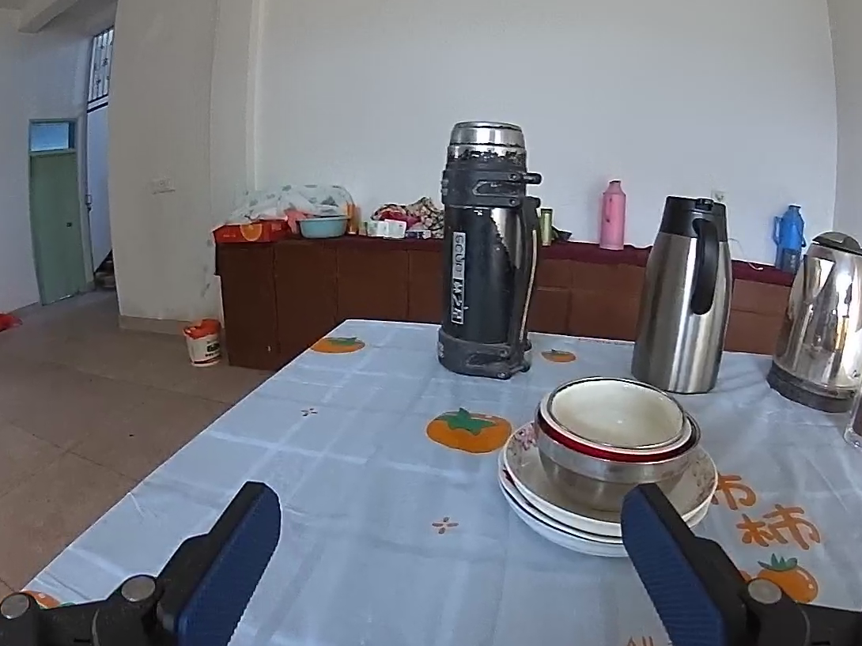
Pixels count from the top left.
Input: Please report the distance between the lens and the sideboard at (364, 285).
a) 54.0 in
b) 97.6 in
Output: b) 97.6 in
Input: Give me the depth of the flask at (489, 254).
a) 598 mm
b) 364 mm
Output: a) 598 mm
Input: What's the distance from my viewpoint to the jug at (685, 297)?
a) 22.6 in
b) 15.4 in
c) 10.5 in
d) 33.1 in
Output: a) 22.6 in
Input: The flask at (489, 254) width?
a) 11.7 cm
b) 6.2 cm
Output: a) 11.7 cm
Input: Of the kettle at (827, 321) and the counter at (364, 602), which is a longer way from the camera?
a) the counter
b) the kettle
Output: b) the kettle
